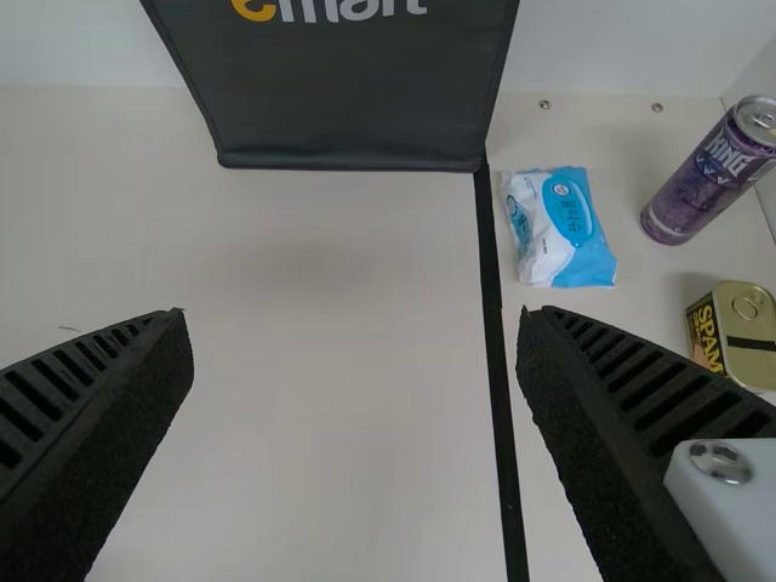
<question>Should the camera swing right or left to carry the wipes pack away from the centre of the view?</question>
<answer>left</answer>
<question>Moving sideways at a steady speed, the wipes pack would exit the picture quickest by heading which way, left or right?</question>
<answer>right</answer>
